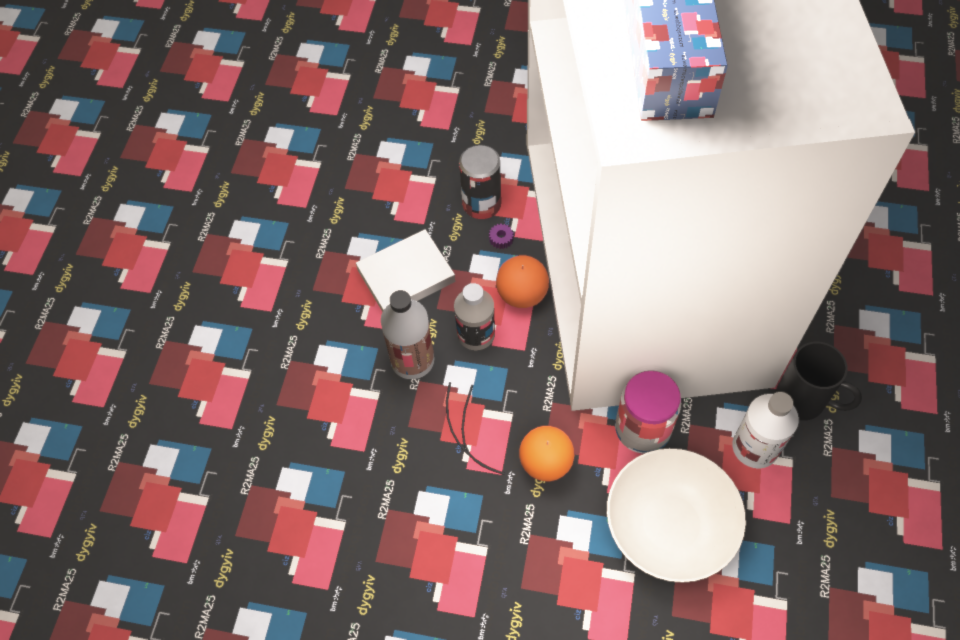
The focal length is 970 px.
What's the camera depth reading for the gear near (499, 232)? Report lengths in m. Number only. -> 1.62
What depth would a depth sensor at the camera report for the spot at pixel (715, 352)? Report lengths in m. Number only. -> 1.35
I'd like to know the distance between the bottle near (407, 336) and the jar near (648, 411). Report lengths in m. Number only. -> 0.35
